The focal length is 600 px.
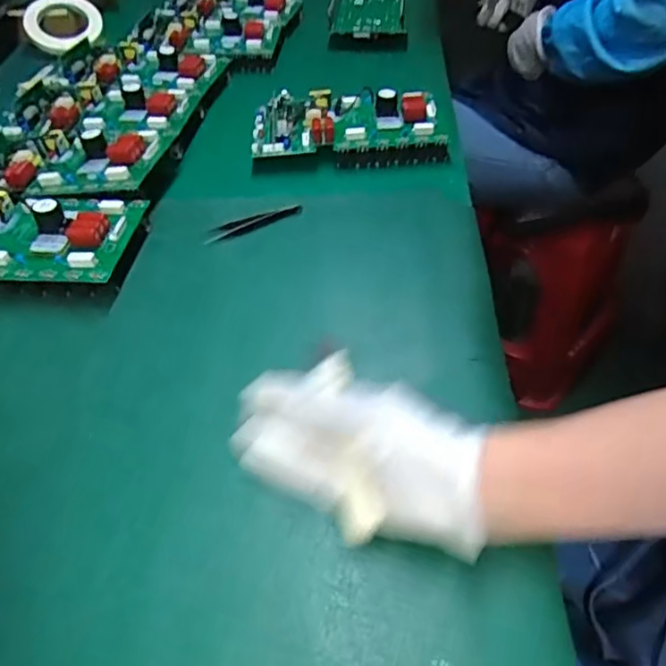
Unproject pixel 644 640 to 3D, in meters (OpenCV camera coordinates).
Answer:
(0.208, 0.205, 0.393)

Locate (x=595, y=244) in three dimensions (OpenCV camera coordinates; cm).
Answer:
(49.8, -16.8, 111.8)

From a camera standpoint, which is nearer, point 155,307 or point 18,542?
point 18,542

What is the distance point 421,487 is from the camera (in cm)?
35.5

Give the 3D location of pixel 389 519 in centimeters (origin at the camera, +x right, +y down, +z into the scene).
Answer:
(3.4, 11.2, 35.9)

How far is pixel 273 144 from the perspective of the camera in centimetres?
66.7

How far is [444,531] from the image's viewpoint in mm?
351

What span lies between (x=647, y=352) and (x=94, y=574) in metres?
1.30

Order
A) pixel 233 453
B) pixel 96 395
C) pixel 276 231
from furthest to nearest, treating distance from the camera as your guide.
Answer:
pixel 276 231
pixel 96 395
pixel 233 453

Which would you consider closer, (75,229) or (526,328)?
(75,229)

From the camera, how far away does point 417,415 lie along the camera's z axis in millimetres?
366

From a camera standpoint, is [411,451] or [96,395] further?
[96,395]

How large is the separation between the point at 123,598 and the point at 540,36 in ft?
2.78

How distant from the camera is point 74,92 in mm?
738

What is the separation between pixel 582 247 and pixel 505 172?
0.27 m

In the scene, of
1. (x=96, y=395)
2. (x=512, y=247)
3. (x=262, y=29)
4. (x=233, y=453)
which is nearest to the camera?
(x=233, y=453)

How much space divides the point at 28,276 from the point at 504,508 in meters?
0.43

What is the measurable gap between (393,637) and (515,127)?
2.664ft

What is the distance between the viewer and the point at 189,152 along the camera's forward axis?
0.70 metres

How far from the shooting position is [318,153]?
67.7 cm

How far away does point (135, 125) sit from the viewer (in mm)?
700

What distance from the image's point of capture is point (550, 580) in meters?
0.35

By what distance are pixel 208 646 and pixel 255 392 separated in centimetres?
16.4
